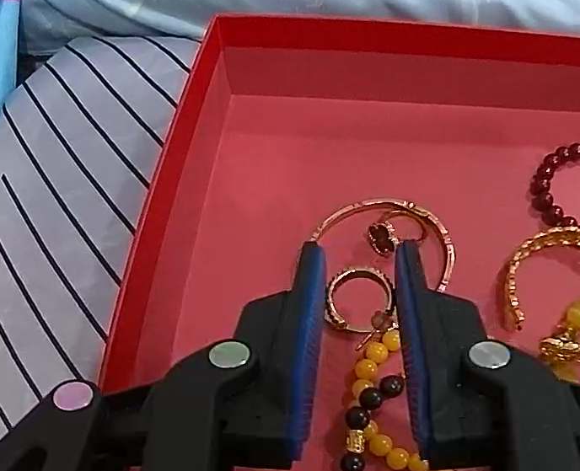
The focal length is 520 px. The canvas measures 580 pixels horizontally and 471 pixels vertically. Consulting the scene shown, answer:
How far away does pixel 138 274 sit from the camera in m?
0.158

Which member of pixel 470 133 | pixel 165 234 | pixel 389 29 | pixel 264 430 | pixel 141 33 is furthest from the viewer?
pixel 141 33

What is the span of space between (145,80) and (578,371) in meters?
0.245

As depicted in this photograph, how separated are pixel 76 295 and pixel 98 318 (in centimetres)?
1.5

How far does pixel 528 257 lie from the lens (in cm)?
19.7

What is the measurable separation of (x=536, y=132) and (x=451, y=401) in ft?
0.624

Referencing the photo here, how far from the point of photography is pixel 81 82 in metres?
0.263

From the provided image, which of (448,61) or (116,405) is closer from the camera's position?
(116,405)

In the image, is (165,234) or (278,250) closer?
(165,234)

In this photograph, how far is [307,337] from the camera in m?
0.089

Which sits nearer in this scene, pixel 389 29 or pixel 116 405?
pixel 116 405

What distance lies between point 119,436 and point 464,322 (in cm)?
6.2

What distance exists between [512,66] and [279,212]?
124 millimetres

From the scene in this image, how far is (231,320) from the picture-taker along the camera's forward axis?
194 mm

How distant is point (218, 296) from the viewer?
0.199 meters

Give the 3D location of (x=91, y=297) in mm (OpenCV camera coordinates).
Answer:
(-81, 28, 203)

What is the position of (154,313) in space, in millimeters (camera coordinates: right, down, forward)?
(-46, 28, 172)

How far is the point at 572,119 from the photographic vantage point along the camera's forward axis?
0.226 metres

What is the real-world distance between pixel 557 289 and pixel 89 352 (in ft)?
0.606

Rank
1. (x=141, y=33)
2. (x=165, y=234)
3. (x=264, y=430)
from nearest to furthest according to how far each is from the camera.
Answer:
(x=264, y=430) → (x=165, y=234) → (x=141, y=33)

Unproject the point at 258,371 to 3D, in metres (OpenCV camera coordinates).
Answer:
(-0.005, 0.022, 0.082)

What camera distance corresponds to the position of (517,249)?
0.632 feet

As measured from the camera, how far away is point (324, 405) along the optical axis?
17.6cm
